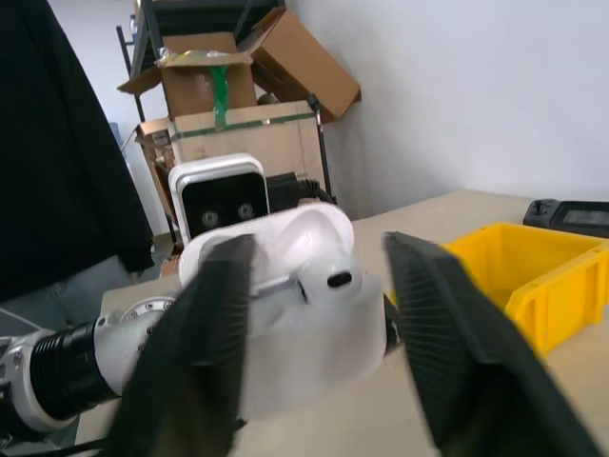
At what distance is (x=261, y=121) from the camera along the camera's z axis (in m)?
1.065

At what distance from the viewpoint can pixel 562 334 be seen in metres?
0.335

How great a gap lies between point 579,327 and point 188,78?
975 mm

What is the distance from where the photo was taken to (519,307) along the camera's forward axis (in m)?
0.290

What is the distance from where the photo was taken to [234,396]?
74 mm

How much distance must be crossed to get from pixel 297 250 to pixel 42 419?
218 millimetres

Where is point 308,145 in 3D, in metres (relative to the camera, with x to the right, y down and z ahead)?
(0.026, -0.257, 1.152)

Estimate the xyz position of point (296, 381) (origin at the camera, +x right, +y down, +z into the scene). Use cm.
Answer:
(-0.1, 4.2, 10.4)

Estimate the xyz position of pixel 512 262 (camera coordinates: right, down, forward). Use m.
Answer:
(0.239, 0.037, 0.421)

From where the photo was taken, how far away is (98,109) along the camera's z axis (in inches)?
31.88

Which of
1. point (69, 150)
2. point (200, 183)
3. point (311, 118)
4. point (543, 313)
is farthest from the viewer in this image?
point (311, 118)

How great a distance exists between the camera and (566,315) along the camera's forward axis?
1.075 feet

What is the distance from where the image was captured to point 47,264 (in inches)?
32.14

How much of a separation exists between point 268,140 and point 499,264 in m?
0.789

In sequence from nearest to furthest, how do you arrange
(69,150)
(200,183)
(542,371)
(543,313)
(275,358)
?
(542,371)
(275,358)
(200,183)
(543,313)
(69,150)

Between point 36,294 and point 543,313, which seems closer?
point 543,313

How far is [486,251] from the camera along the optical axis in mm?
416

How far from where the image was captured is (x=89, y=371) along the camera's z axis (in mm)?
233

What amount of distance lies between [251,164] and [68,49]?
32.60 inches

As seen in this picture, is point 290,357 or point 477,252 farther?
point 477,252

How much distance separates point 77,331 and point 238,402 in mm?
222

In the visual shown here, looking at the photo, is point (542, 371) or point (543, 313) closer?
point (542, 371)

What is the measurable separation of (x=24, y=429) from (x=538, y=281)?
1.241ft
